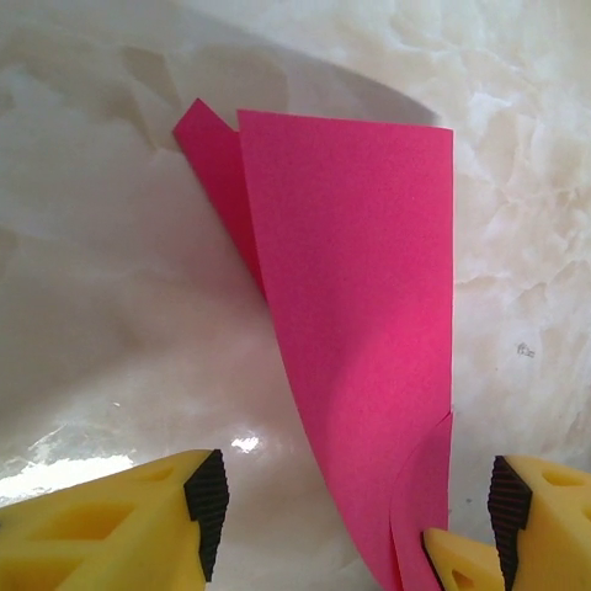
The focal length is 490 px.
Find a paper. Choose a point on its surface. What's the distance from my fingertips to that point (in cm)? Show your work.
Where the fingertips would meet: pixel (359, 476), depth ~ 9.4 cm
Paper: pixel (351, 202), depth ~ 13.5 cm
Ahead = object depth - fingertip depth = 13.5 - 9.4 = 4.1 cm
Right of the fingertips ~ -0.2 cm
Down from the fingertips ~ -6.1 cm
Distance = sqrt(ahead**2 + right**2 + down**2) = sqrt(4.1**2 + (-0.2)**2 + (-6.1)**2) = 7.4 cm
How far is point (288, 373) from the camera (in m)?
0.14
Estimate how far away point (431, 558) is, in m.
0.14
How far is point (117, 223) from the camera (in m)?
0.11
